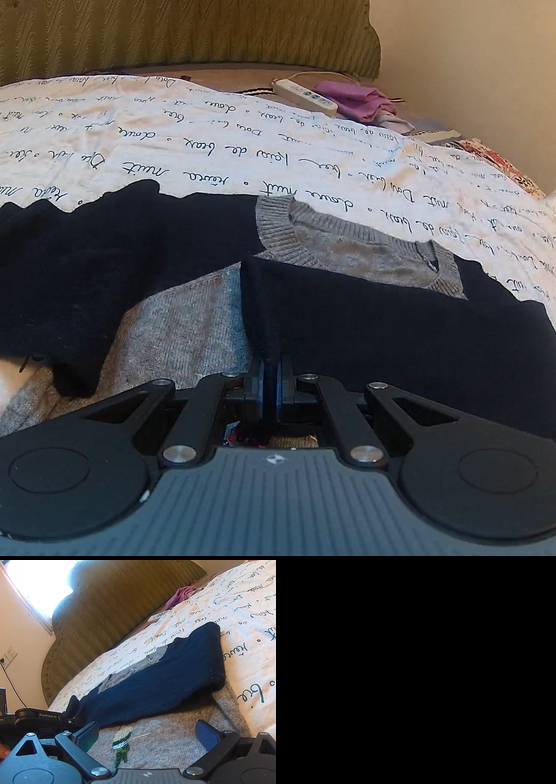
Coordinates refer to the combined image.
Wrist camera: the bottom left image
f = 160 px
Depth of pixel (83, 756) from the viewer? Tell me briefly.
It's 0.065 meters away.
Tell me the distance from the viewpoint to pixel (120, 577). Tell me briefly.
About 1.188 meters from the camera.
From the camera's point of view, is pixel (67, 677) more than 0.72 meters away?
yes
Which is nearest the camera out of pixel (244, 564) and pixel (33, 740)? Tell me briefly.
pixel (33, 740)
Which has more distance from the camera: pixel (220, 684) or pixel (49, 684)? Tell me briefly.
Pixel (49, 684) is the more distant one.
